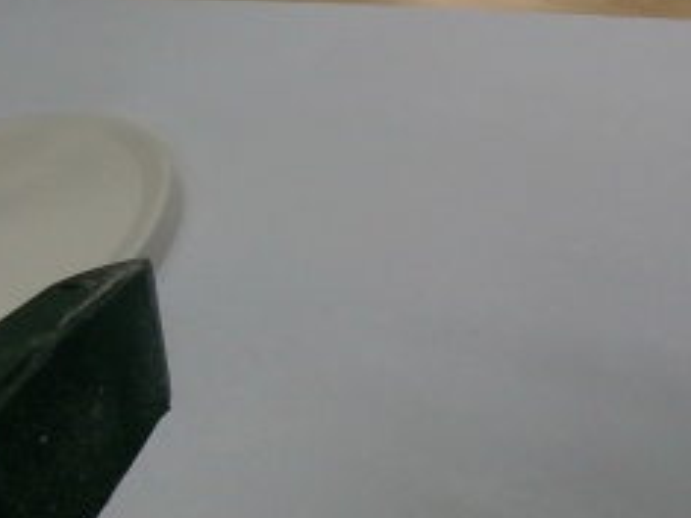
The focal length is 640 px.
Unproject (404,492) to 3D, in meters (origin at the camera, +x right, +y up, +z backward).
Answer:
(0.015, -0.060, -0.162)

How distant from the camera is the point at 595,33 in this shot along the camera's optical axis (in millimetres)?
337

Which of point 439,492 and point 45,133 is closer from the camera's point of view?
point 439,492

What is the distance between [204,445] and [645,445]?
0.397 ft

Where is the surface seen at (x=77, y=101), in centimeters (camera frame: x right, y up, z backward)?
(-15.1, 9.1, -39.3)

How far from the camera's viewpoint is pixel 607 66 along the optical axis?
0.306 m

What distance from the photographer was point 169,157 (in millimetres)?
301

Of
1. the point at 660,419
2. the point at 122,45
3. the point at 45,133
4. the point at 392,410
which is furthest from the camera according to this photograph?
the point at 122,45

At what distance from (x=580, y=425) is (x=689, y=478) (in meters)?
0.029

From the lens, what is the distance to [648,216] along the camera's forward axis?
0.217 m

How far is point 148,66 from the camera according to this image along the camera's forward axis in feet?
1.366

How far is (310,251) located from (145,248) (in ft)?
0.202

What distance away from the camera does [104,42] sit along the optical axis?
1.511ft

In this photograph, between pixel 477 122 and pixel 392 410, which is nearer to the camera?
pixel 392 410

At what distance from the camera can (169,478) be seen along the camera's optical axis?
0.603ft

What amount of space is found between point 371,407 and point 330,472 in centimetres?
2.2

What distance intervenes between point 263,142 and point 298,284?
108mm

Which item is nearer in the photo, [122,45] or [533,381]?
[533,381]

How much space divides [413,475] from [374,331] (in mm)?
54

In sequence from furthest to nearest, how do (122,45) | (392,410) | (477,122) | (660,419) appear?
(122,45) > (477,122) > (392,410) > (660,419)

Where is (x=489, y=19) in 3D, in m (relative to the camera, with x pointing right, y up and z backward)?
(0.088, 0.145, -0.377)

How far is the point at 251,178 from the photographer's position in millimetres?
294

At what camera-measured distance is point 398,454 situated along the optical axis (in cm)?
17.1
